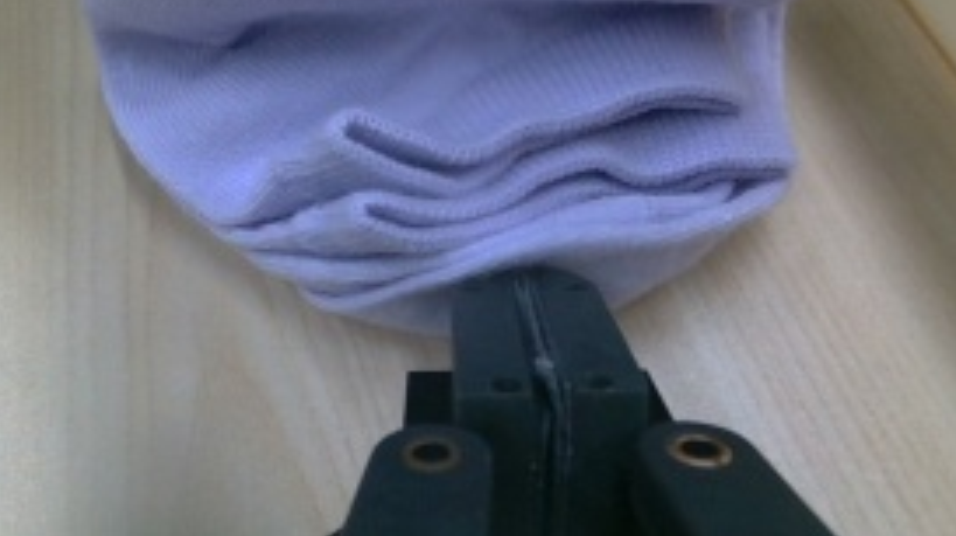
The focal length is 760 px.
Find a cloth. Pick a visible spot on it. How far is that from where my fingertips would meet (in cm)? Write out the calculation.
Where the fingertips would meet: at (510, 345), depth ≈ 11.2 cm
Cloth: at (442, 85), depth ≈ 9.3 cm
Ahead = object depth - fingertip depth = 9.3 - 11.2 = -1.9 cm
Right of the fingertips ≈ -1.0 cm
Down from the fingertips ≈ -3.3 cm
Straight-line distance = √(ahead² + right² + down²) = √((-1.9)² + (-1.0)² + (-3.3)²) = 3.9 cm
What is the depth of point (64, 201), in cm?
13.1
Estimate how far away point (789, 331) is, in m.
0.114
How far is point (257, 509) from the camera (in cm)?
10.7
